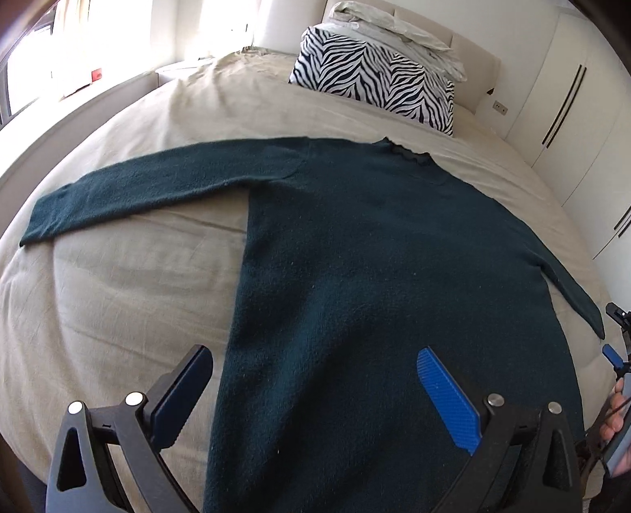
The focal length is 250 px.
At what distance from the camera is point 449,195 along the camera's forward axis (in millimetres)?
361

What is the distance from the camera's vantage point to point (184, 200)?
22.7 centimetres

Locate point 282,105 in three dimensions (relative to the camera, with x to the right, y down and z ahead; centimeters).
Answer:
(-7.4, -34.5, 49.1)

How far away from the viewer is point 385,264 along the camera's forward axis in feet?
0.763

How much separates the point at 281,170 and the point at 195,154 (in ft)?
0.397

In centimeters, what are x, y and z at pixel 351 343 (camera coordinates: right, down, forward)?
(2.7, 6.4, 17.5)

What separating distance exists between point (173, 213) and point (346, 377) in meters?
0.212

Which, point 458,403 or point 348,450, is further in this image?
point 348,450

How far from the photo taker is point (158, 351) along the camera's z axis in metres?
0.135

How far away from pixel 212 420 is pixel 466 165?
67.9cm

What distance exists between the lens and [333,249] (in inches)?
9.15

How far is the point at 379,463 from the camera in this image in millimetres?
122

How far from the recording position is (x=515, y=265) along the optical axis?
292 millimetres

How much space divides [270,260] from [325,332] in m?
0.076

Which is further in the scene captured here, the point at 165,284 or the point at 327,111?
the point at 327,111

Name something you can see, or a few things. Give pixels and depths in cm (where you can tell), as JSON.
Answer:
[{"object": "beige bed", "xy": [123, 300], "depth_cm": 14.8}, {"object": "zebra-print pillow", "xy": [374, 81], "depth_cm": 68.0}, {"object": "window ledge", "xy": [49, 98]}, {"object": "dark teal long-sleeved sweater", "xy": [374, 276], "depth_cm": 21.8}]

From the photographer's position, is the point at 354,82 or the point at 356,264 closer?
the point at 356,264

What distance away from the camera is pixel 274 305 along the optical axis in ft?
0.605
